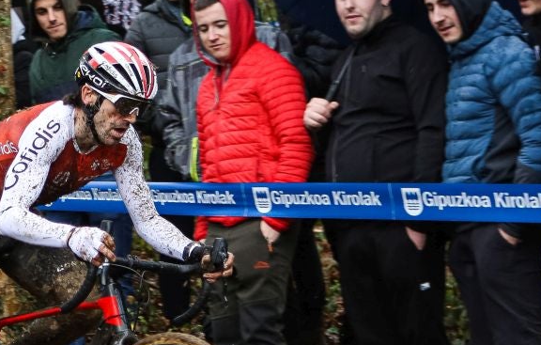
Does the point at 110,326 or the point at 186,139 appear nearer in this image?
the point at 110,326

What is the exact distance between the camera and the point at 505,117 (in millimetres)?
6602

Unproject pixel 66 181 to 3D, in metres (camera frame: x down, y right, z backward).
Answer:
(0.04, -0.86, -5.57)

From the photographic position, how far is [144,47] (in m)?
8.17

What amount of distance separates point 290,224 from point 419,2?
4.71 ft

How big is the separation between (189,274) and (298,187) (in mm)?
1965

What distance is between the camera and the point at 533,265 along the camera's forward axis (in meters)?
6.48

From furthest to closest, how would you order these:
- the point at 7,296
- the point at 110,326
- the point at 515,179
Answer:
the point at 7,296
the point at 515,179
the point at 110,326

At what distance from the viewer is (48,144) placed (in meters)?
5.31

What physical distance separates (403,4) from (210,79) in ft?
3.93

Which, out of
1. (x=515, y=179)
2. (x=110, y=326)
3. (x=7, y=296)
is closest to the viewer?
(x=110, y=326)

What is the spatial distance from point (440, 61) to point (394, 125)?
392 mm

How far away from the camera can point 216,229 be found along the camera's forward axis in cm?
710

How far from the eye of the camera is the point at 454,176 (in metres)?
6.62

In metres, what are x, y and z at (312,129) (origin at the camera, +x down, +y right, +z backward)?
(-0.23, 0.22, -7.09)

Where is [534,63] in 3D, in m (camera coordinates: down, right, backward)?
(-0.51, 1.25, -6.45)

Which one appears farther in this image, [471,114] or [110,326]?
[471,114]

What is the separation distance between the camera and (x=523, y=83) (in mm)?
6406

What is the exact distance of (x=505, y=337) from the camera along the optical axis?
6446 millimetres

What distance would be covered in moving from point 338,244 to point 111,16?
3.54 metres

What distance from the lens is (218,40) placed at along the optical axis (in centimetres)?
707

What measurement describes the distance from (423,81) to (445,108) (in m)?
0.18

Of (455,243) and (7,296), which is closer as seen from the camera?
(455,243)
